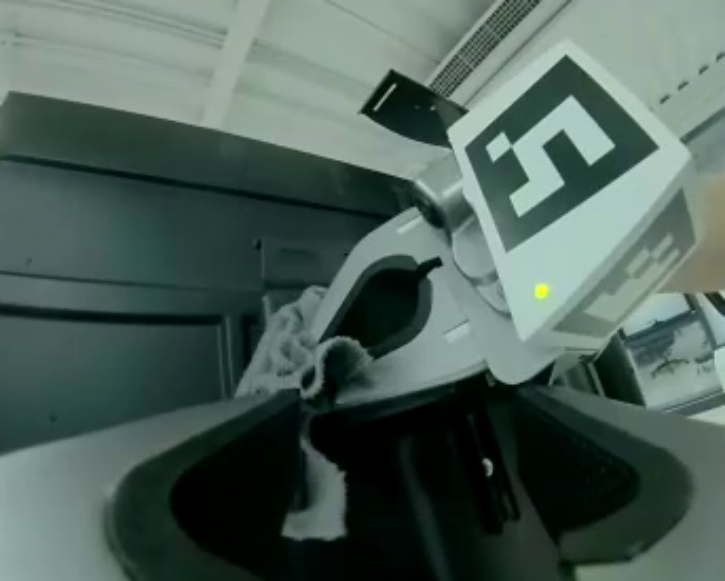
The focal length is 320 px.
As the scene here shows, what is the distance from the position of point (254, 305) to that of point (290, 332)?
0.117m

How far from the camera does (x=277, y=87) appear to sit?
148.9cm

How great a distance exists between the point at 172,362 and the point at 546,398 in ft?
0.840

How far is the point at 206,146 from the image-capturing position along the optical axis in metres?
0.343

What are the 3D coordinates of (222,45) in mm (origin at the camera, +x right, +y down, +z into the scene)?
(-686, -1086, 1174)

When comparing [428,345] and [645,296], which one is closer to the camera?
[645,296]

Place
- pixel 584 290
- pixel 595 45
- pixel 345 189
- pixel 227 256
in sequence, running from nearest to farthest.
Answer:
pixel 584 290 < pixel 227 256 < pixel 345 189 < pixel 595 45

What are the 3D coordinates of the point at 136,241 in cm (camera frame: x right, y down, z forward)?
(-19.9, -3.6, 25.5)

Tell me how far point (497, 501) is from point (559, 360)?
0.275 m

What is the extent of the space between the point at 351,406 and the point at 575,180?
0.134 m

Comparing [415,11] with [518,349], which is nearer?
[518,349]

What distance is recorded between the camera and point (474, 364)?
124mm

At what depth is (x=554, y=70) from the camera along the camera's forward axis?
0.272ft

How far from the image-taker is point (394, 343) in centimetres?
15.1

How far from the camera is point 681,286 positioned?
0.387 ft

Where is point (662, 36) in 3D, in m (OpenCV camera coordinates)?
(2.175, -1.812, 1.252)

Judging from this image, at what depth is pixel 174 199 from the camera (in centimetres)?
29.1

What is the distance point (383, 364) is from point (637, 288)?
110 mm

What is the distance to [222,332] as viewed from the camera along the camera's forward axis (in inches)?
10.44

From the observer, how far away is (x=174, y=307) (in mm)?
254

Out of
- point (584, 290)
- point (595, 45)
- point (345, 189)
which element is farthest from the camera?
point (595, 45)

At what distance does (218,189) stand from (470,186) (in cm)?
29.7
